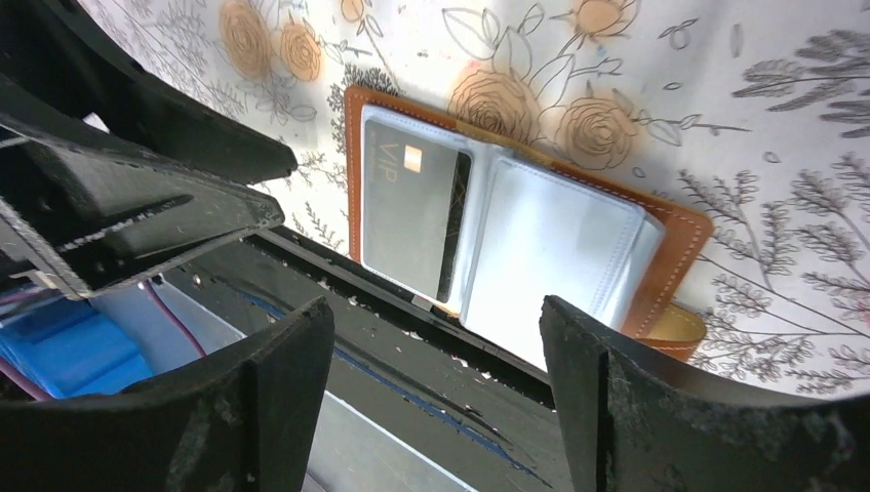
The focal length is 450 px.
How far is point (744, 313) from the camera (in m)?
0.16
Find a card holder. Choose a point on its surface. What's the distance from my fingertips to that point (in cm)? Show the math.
Where the fingertips would meet: pixel (436, 305), depth ≈ 14.9 cm
Card holder: pixel (490, 228), depth ≈ 18.9 cm
Ahead = object depth − fingertip depth = 18.9 − 14.9 = 4.0 cm
Right of the fingertips ≈ 2.3 cm
Down from the fingertips ≈ -2.8 cm
Straight-line distance = √(ahead² + right² + down²) = √(4.0² + 2.3² + (-2.8)²) = 5.4 cm
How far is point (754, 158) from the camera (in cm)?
13.4
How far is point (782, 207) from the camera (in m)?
0.14
